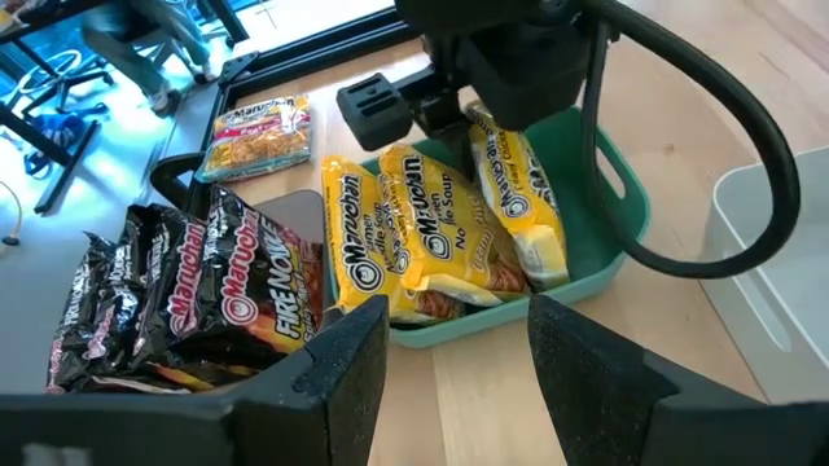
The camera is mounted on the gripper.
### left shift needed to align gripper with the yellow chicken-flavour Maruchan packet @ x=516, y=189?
No

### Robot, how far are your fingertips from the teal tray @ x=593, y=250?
About 25.0cm

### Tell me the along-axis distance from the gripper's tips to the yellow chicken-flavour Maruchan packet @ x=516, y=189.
About 15.2cm

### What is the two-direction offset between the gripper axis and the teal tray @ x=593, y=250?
12.6cm right, 6.5cm down

